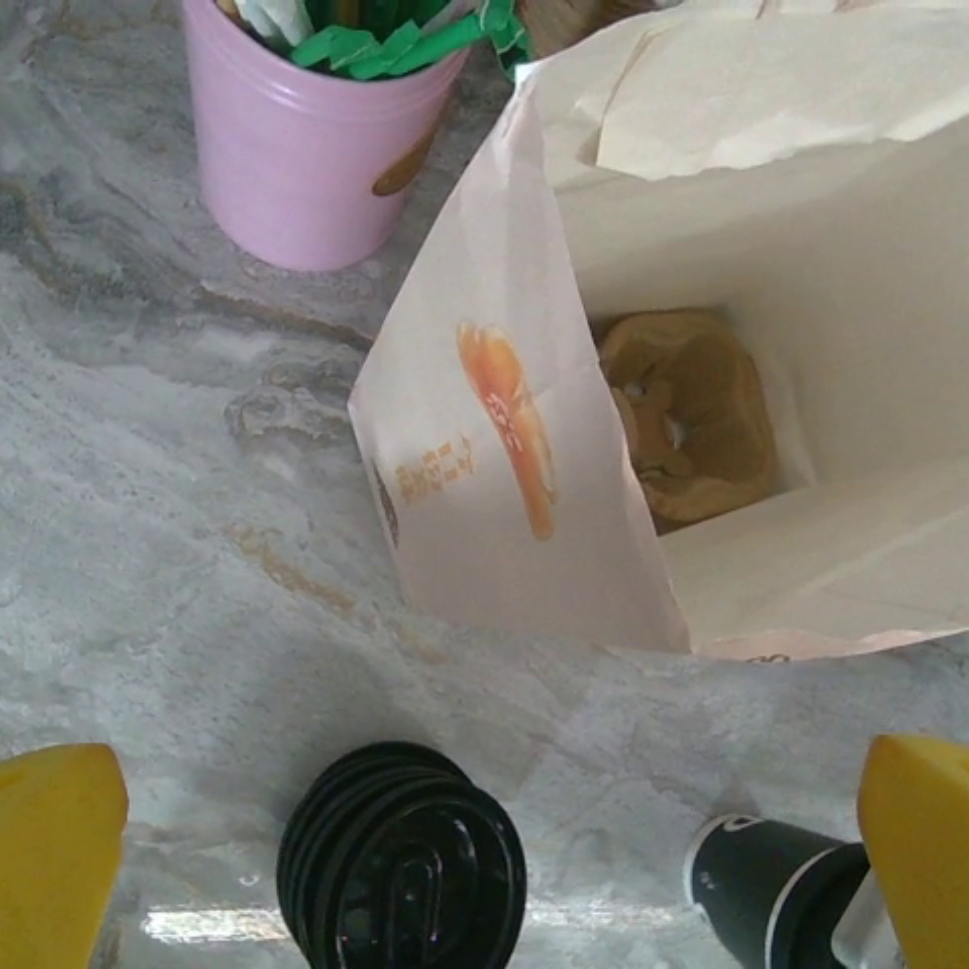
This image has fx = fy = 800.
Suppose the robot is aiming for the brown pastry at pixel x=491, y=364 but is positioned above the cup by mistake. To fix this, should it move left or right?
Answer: Right.
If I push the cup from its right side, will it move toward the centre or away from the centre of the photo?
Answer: Away from the centre.
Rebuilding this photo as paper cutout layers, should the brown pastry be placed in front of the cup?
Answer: Yes.
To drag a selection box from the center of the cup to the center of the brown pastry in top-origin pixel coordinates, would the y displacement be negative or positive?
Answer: Positive.
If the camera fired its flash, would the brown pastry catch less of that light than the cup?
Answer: No.
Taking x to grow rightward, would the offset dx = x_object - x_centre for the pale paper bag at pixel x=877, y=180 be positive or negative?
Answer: Positive.
